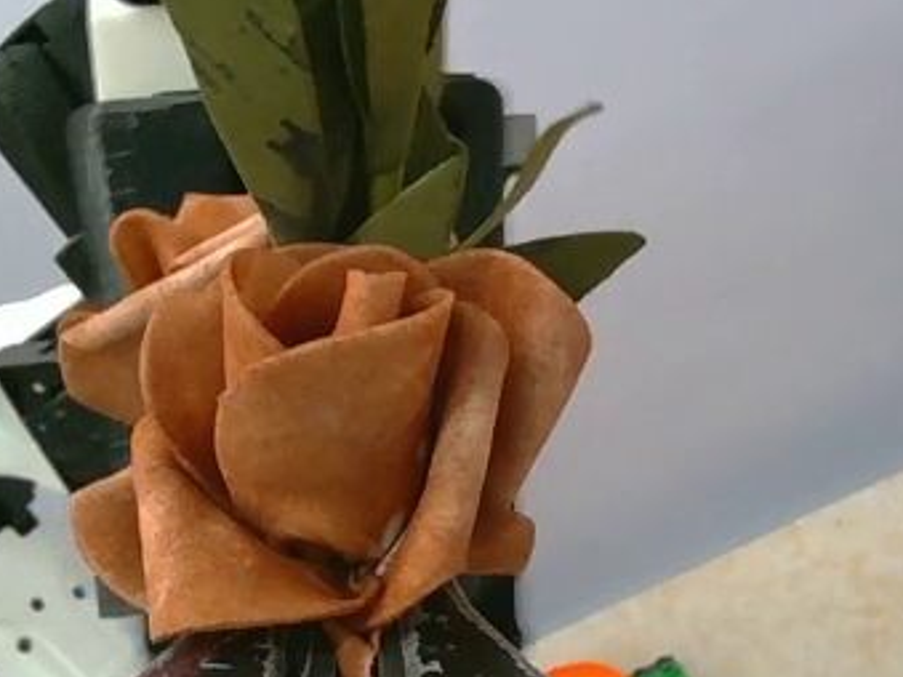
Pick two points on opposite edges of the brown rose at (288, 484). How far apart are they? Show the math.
Real span: about 3.6 cm
Endpoints: (248, 627), (356, 248)
Span in the image = sqrt((356 - 248)^2 + (627 - 248)^2) = 394 px
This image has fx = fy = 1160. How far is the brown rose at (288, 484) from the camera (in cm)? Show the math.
Depth = focal length * real span / span in the image = 1160 * 3.6 / 394 = 10.6 cm
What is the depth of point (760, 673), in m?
0.704
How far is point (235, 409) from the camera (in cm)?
10.0
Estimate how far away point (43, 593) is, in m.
0.531
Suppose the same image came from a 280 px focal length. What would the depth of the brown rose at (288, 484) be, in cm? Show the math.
Depth = focal length * real span / span in the image = 280 * 3.6 / 394 = 2.6 cm
